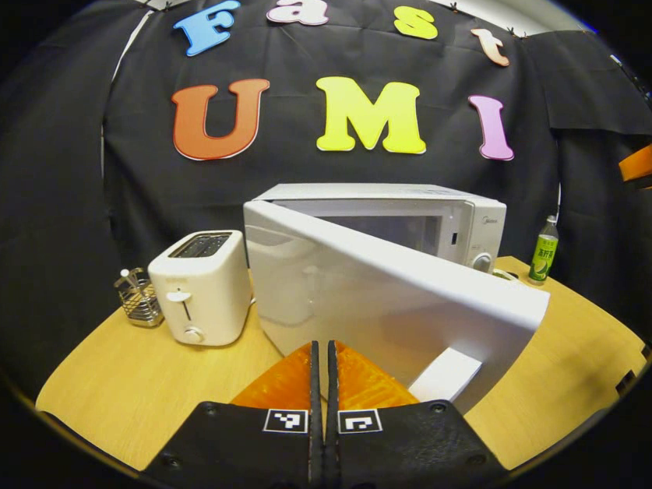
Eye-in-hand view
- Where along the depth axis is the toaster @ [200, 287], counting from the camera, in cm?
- Close to 29.2 cm.
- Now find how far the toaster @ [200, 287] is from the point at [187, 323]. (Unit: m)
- About 0.077 m apart.
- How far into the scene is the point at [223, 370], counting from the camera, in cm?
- 28.7 cm.
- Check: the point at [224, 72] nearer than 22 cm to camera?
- no
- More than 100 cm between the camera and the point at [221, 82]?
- no
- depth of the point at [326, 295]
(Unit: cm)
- Maybe 18.4 cm.
